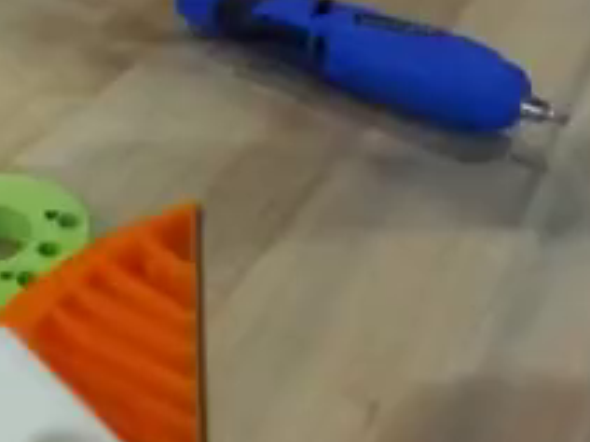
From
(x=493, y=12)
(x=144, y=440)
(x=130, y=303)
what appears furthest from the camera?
(x=493, y=12)

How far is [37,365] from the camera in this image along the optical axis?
0.147 m

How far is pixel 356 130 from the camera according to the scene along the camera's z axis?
534mm

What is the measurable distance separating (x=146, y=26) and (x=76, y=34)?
43 millimetres

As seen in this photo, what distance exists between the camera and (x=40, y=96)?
0.534 metres

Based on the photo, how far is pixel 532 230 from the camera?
0.479 metres

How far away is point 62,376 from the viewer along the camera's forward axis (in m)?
0.150

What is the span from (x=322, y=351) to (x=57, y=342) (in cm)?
25.3

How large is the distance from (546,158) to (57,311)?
40.3 centimetres

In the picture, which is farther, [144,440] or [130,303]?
[130,303]

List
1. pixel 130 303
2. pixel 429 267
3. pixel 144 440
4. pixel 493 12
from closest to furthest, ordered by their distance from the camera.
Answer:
pixel 144 440 < pixel 130 303 < pixel 429 267 < pixel 493 12

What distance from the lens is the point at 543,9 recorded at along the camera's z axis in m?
0.660

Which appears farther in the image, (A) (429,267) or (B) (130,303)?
(A) (429,267)

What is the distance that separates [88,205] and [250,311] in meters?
0.100

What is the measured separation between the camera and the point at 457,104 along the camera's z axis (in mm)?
513

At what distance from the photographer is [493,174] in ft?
1.678

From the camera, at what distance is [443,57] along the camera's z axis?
51.6cm

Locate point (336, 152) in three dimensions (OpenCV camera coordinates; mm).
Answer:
(20, -35, 516)

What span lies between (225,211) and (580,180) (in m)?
0.177

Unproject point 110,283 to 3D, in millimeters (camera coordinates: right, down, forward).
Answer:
(-31, 10, 167)

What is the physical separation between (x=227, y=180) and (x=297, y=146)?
0.157 feet

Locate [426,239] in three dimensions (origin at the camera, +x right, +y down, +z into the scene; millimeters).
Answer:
(58, 8, 467)
